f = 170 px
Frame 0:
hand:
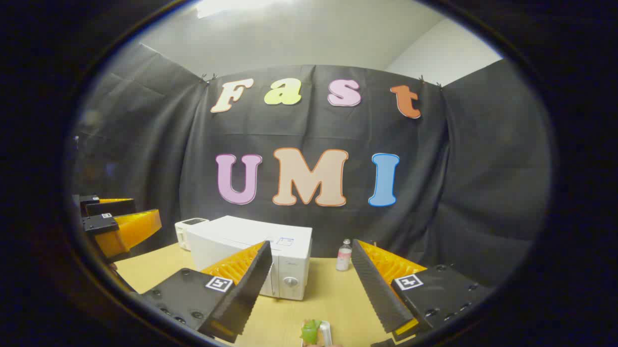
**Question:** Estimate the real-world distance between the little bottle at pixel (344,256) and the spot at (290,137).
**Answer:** about 716 mm

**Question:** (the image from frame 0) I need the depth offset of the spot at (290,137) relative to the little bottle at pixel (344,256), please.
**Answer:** about 168 mm

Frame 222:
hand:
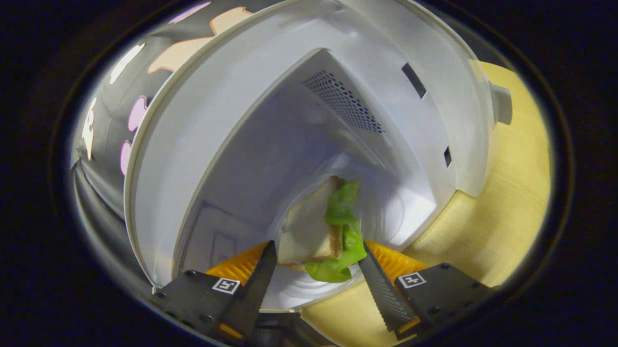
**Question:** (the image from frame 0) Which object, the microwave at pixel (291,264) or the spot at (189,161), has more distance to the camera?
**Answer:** the spot at (189,161)

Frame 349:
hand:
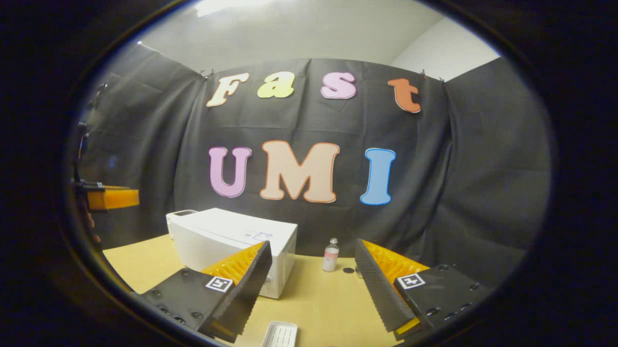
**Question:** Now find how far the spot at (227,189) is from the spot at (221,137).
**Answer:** about 329 mm

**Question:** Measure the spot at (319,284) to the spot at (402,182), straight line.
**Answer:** about 676 mm

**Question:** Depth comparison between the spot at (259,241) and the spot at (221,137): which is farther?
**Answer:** the spot at (221,137)

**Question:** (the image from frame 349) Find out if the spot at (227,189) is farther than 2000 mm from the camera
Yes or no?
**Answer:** no

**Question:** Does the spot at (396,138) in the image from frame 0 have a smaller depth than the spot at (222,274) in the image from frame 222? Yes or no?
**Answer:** no

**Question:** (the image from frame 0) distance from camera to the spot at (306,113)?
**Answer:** about 805 mm

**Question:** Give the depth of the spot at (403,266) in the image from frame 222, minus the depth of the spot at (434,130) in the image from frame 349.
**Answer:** -584 mm

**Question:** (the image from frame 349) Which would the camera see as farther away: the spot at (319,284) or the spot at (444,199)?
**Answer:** the spot at (444,199)

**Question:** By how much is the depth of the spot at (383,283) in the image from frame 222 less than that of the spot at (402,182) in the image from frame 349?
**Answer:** 663 mm

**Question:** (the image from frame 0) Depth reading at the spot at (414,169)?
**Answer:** about 763 mm

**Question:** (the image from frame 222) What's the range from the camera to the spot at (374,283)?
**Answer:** about 79 mm

